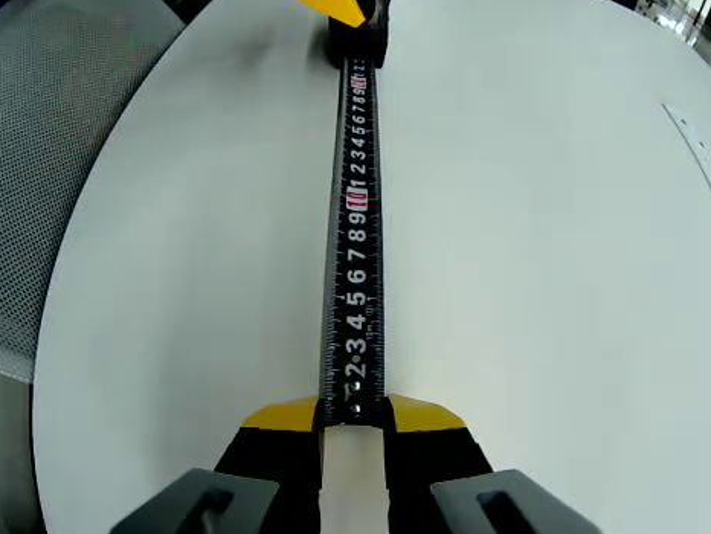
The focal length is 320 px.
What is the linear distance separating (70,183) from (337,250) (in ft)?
0.856

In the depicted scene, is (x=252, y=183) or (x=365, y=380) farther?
(x=252, y=183)

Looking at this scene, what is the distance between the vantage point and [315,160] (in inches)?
7.11

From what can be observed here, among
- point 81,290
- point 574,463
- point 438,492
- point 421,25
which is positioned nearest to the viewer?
point 438,492

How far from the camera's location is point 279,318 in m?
0.147

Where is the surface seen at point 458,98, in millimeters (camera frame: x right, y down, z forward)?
(74, -118, 198)

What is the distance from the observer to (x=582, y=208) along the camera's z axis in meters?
0.162

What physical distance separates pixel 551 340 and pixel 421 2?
0.361 m

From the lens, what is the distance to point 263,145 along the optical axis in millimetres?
188

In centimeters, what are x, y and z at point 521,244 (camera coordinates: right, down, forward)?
(8.8, -1.1, 15.5)

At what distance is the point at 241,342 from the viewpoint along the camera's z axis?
0.143m

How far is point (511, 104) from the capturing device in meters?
0.196

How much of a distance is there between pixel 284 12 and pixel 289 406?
37.5cm

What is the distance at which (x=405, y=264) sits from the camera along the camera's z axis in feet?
0.506

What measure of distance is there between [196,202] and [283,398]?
12.3 centimetres

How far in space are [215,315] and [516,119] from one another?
0.739 ft

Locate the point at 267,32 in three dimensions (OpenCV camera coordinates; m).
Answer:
(-0.086, -0.232, 0.253)

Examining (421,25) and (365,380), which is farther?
(421,25)

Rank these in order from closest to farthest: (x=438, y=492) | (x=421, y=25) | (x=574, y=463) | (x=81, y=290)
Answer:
(x=438, y=492) → (x=574, y=463) → (x=81, y=290) → (x=421, y=25)

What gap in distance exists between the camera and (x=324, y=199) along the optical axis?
0.558 ft

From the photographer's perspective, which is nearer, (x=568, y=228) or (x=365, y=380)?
(x=365, y=380)

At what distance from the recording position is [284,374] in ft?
0.450

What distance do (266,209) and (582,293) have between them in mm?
179
